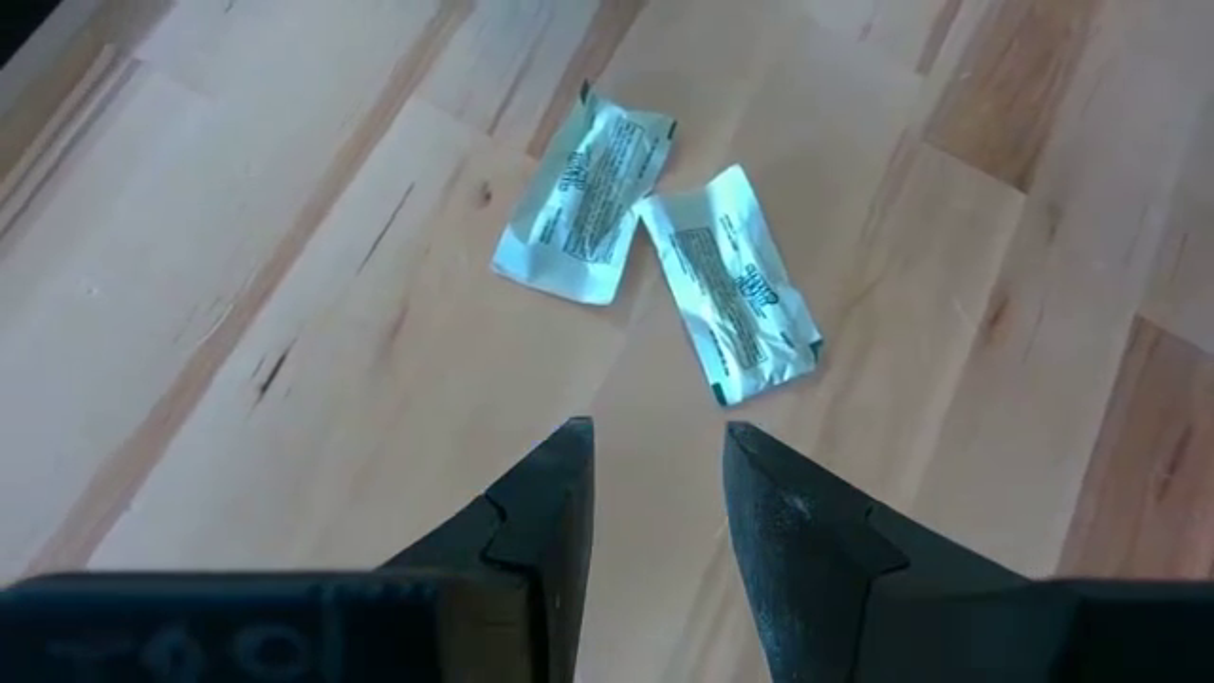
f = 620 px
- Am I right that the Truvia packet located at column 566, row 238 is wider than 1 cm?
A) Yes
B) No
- A)
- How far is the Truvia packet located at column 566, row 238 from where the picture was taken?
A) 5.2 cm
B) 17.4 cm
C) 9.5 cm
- B)
